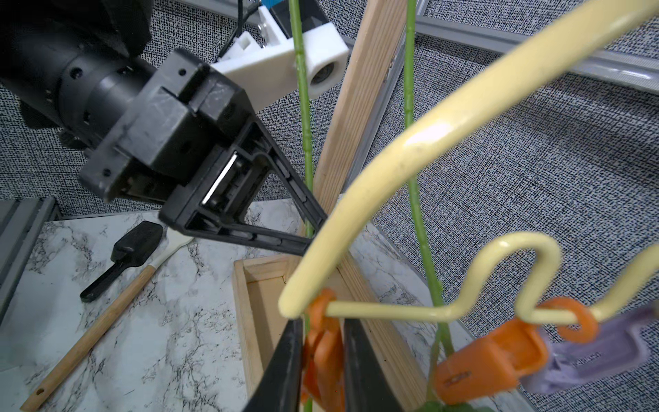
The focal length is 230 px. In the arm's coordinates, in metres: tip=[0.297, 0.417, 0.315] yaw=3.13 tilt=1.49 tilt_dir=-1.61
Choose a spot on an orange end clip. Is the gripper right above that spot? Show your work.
Orange end clip: at (322, 357)
Where the gripper would land: (322, 331)
Gap right in the image ≈ -0.002 m
Gap up in the image ≈ -0.012 m
Image right, in the arm's axes = (cos(yaw), sin(yaw)) = (cos(3.13), sin(3.13)) = (-1.000, 0.012)
Image up, in the arm's axes = (-sin(yaw), cos(yaw)) = (-0.012, -1.000)
Move = gap right × image right + gap up × image up = -0.002 × (-1.000, 0.012) + (-0.012) × (-0.012, -1.000) = (0.002, 0.012) m
Goal = tip + move = (0.297, 0.417) + (0.002, 0.012) = (0.299, 0.429) m
Length of the move = √(0.002² + 0.012²) = 0.012 m
Lined up (within 0.02 m)? 0.012 < 0.02, so yes
